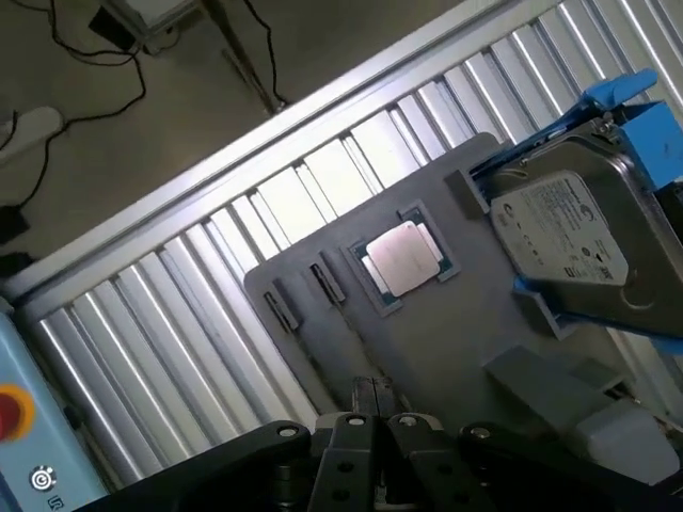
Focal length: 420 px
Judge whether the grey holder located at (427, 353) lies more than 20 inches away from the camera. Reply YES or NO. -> NO
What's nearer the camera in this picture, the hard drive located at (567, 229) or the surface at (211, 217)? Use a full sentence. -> Of the hard drive located at (567, 229) and the surface at (211, 217), the shallower in depth is the hard drive located at (567, 229).
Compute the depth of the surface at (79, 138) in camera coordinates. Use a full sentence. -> The estimated depth of the surface at (79, 138) from the camera is 46 inches.
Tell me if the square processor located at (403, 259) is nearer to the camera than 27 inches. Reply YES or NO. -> YES
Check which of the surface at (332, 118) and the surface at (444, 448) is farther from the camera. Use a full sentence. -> Looking at the surface at (332, 118) and the surface at (444, 448), the one further back is the surface at (332, 118).
